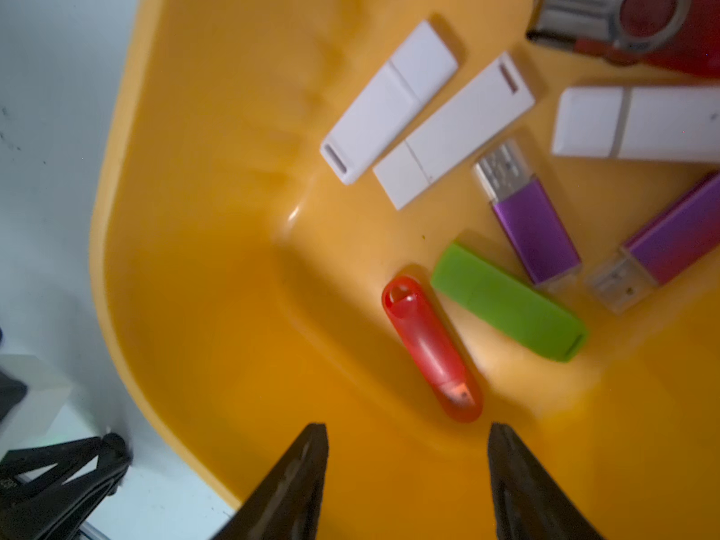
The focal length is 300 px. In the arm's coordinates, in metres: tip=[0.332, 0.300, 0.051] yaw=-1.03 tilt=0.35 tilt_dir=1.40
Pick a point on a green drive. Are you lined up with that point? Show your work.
Green drive: at (510, 303)
Going straight down, the gripper lands at: (422, 375)
Gap right in the image ≈ 0.033 m
Gap up in the image ≈ 0.034 m
Image right, in the arm's axes = (cos(yaw), sin(yaw)) = (cos(-1.03), sin(-1.03)) = (0.515, -0.857)
Image up, in the arm's axes = (-sin(yaw), cos(yaw)) = (0.857, 0.515)
Move = gap right × image right + gap up × image up = 0.033 × (0.515, -0.857) + 0.034 × (0.857, 0.515) = (0.046, -0.011) m
Goal = tip + move = (0.332, 0.300) + (0.046, -0.011) = (0.378, 0.289) m
Length of the move = √(0.046² + (-0.011)²) = 0.047 m
Lined up (within 0.02 m)? 0.047 ≥ 0.02, so no
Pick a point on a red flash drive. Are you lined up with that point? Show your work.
Red flash drive: at (429, 346)
Going straight down, the gripper lands at: (422, 375)
Gap right in the image ≈ 0.004 m
Gap up in the image ≈ 0.014 m
Image right, in the arm's axes = (cos(yaw), sin(yaw)) = (cos(-1.03), sin(-1.03)) = (0.515, -0.857)
Image up, in the arm's axes = (-sin(yaw), cos(yaw)) = (0.857, 0.515)
Move = gap right × image right + gap up × image up = 0.004 × (0.515, -0.857) + 0.014 × (0.857, 0.515) = (0.014, 0.004) m
Goal = tip + move = (0.332, 0.300) + (0.014, 0.004) = (0.346, 0.304) m
Length of the move = √(0.014² + 0.004²) = 0.015 m
Lined up (within 0.02 m)? 0.015 < 0.02, so yes
